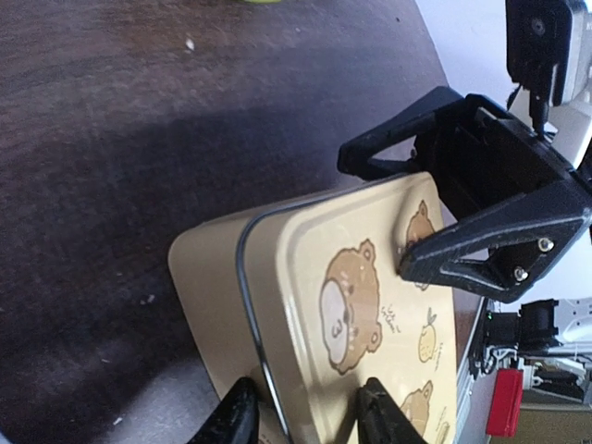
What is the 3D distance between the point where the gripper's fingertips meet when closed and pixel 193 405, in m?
0.052

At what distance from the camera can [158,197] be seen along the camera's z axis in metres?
0.109

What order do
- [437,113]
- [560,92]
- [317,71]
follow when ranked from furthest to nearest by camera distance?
[317,71]
[437,113]
[560,92]

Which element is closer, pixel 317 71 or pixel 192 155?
pixel 192 155

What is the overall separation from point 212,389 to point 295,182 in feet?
0.362

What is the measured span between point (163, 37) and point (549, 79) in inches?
6.54

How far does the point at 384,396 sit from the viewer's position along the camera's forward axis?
0.076 metres

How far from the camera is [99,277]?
0.089 meters

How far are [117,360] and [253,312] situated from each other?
0.060 metres

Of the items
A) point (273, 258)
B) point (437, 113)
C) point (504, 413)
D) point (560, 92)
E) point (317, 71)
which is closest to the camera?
point (273, 258)

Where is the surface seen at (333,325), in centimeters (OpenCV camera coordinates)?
(0.8, 2.6, 8.1)

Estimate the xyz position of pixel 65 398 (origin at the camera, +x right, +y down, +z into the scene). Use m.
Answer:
(-0.080, 0.056, 0.072)

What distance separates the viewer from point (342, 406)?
0.268 ft

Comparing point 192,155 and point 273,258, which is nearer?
point 273,258

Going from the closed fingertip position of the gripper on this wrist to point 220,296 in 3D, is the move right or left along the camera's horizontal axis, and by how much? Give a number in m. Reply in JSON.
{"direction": "left", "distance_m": 0.025}

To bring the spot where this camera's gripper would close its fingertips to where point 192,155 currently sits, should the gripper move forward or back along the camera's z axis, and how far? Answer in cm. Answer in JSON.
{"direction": "forward", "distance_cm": 2.8}

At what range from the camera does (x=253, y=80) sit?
0.149 metres

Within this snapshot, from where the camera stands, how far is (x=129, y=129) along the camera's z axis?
100mm

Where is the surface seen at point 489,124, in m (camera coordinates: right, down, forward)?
(0.095, -0.054, 0.134)

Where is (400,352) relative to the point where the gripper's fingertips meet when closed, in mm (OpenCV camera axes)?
(36, -6, 17)

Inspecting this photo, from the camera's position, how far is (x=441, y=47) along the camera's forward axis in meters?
0.514

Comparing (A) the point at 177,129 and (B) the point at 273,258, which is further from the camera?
(A) the point at 177,129

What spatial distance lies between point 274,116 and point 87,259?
0.377ft

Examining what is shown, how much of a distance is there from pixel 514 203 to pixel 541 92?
5.4 centimetres

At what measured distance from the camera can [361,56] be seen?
0.241 m

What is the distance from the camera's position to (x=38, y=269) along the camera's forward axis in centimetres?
7.3

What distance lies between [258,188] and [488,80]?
0.579m
